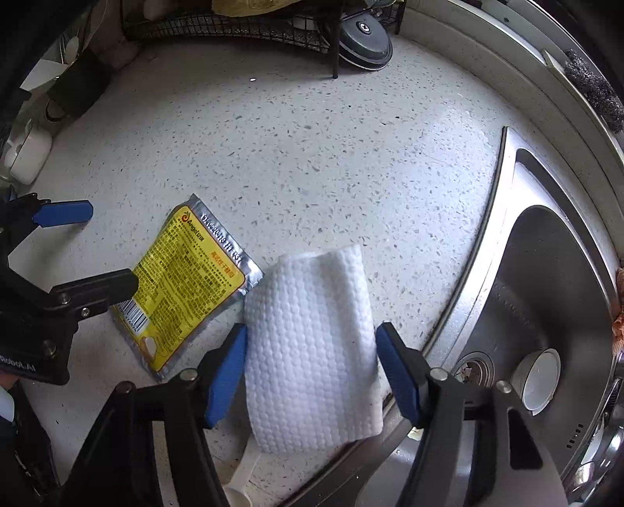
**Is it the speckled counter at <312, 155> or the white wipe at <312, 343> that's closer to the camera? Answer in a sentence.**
Of the speckled counter at <312, 155> and the white wipe at <312, 343>, the one in front from the camera's view is the white wipe.

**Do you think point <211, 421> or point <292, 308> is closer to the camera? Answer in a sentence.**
Depth-wise, of point <211, 421> and point <292, 308>, the nearer is point <211, 421>.

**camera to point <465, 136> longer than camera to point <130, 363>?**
yes

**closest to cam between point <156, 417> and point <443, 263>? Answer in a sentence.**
Weighing point <156, 417> against point <443, 263> for camera distance, the nearer is point <156, 417>.

